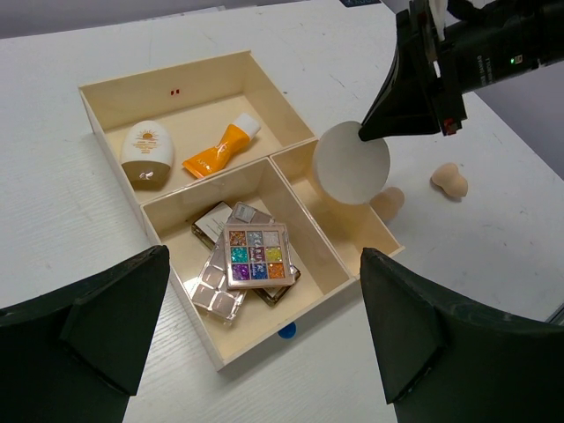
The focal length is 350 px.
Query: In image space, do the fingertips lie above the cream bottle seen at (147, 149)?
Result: no
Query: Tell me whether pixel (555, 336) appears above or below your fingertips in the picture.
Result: below
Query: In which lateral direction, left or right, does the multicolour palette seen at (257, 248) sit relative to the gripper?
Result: left
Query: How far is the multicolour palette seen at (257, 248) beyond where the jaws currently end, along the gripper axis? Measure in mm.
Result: 128mm
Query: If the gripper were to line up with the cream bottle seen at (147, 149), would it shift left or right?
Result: left
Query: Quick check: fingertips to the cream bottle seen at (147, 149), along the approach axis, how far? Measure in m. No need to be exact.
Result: 0.24m
